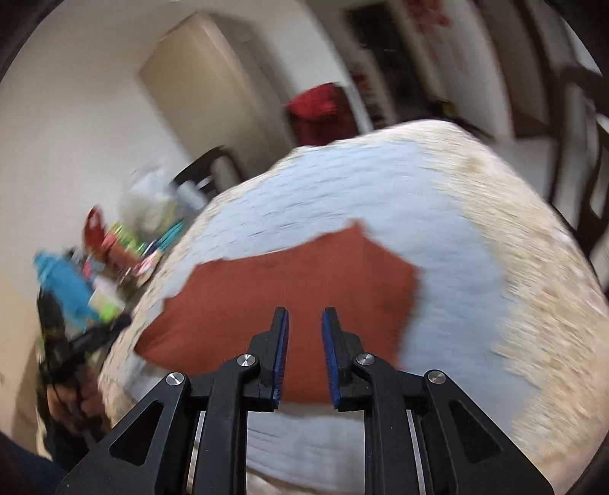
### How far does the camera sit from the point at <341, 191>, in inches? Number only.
15.2

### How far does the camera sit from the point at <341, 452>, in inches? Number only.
4.6

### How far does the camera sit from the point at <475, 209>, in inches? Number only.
8.4

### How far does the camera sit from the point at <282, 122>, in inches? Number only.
46.6

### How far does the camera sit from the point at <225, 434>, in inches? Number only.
1.8

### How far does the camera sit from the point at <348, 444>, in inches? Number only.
4.7

